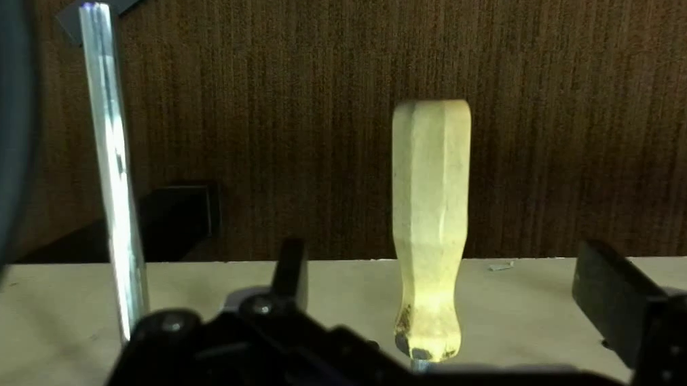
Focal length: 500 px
Give me the range from the camera to the wooden handle @ <432, 180>. I need it in centimeters. Format: JSON

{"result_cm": 21.0}

I'd like to know which is nearer the camera: point <203, 39> or the foosball table @ <343, 287>. Format: JSON

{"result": "foosball table @ <343, 287>"}

how far is the foosball table @ <343, 287> from point <54, 56> in real life
I need it in centimeters. Format: JSON

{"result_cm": 92.9}

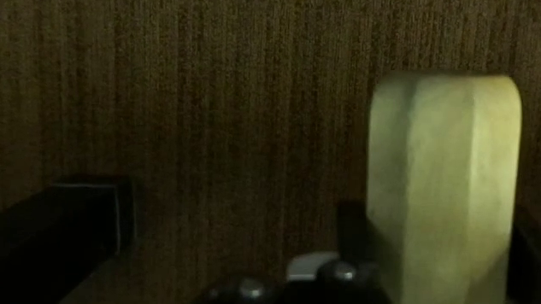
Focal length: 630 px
Give me the range from the camera to the handle @ <443, 165>. I need it in centimeters. Format: JSON

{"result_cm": 12.9}

I'd like to know which is nearer the camera: point <463, 152> or point <188, 2>. Format: JSON

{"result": "point <463, 152>"}

how far is point <462, 116> from the handle @ <443, 165> in real life
I need it in centimeters. Format: JSON

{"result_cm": 1.1}

